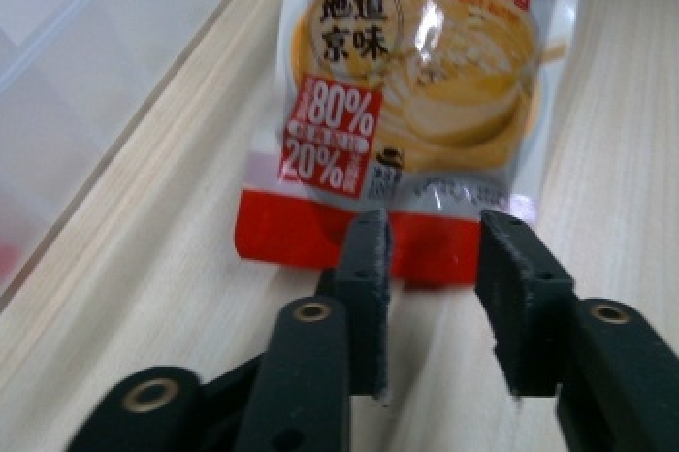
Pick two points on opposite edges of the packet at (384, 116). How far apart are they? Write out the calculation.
Real size ≈ 9.0 cm
Endpoints: (271, 96), (546, 146)
Size in pixels = √((546 − 271)² + (146 − 96)²) = 280 px
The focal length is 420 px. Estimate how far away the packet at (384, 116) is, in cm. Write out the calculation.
Distance from the camera = focal length × real size / size in pixels = 420 × 9.0 / 280 = 13.5 cm
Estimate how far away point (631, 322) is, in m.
0.067
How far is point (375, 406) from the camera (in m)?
0.120
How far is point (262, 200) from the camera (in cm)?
12.5
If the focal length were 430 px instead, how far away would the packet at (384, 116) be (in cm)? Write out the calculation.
Distance from the camera = focal length × real size / size in pixels = 430 × 9.0 / 280 = 13.8 cm
